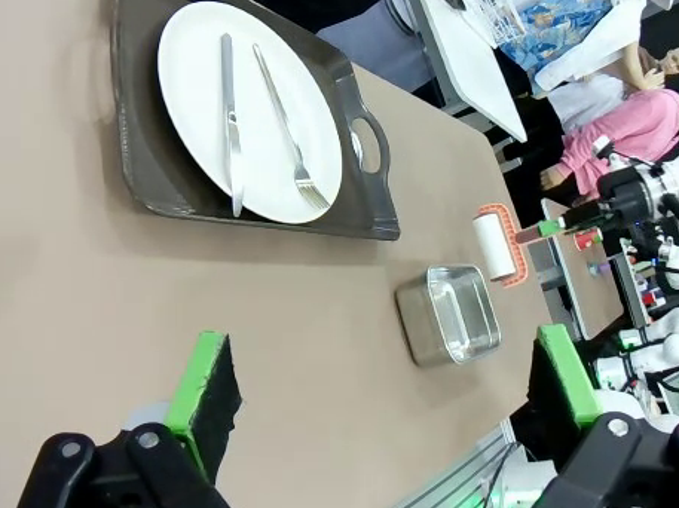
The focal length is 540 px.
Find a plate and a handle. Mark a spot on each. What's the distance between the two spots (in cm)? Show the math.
Plate: pixel (190, 79), depth ≈ 48.0 cm
Handle: pixel (269, 83), depth ≈ 58.6 cm
Difference in the image plane ≈ 5.7 cm
Depth difference = 58.6 - 48.0 = 10.6 cm
Distance = √(difference in the image plane² + depth difference²) = √(5.7² + 10.6²) = 12.0 cm
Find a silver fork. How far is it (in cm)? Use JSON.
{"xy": [312, 195], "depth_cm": 56.6}
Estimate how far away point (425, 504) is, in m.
0.77
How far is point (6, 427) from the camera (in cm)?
24.3
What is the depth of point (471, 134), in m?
1.19
